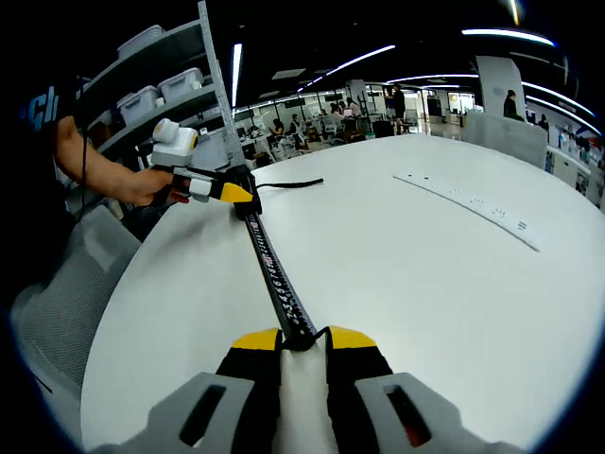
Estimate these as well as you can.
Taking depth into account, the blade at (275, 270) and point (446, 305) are 0.158 m apart.
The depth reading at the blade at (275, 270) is 0.193 m.
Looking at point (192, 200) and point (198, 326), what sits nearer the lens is point (198, 326).
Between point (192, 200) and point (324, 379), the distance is 0.626 m.
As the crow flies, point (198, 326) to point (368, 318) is 0.149 m.
